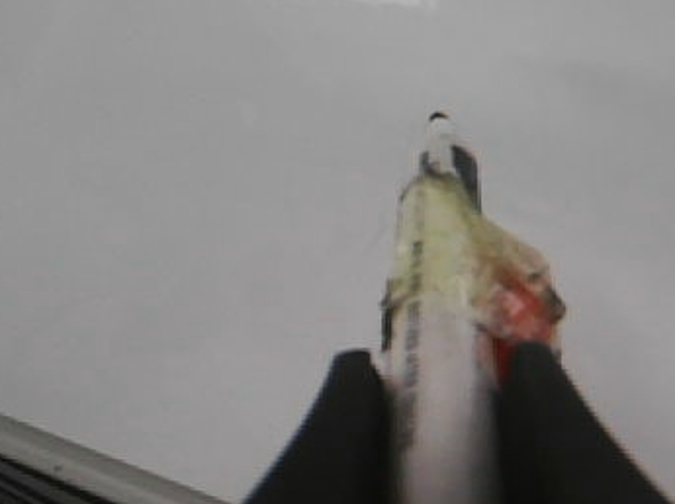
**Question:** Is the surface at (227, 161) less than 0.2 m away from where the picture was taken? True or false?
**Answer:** False.

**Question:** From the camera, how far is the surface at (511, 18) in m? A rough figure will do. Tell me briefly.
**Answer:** Looking through the camera, the surface at (511, 18) is about 0.29 m away.

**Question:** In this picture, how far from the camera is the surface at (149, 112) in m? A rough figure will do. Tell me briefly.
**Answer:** Seen from the camera, the surface at (149, 112) lies at a depth of 0.38 m.

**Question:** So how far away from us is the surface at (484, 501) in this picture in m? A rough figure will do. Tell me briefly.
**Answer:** Looking through the camera, the surface at (484, 501) is about 0.09 m away.

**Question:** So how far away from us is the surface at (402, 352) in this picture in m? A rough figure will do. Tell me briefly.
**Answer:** From where the picture was taken, the surface at (402, 352) is about 0.11 m away.

